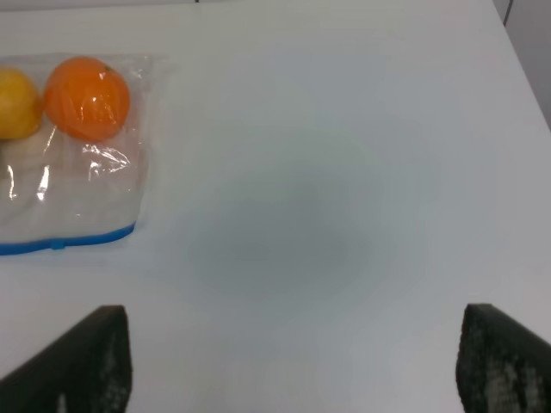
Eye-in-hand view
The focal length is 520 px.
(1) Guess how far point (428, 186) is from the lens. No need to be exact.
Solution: 19 inches.
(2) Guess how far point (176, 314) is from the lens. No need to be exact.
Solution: 16 inches.
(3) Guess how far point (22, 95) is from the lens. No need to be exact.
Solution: 19 inches.
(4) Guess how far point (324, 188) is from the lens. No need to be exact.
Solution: 19 inches.
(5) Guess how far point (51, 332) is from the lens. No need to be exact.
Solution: 16 inches.
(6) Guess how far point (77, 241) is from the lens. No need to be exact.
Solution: 17 inches.
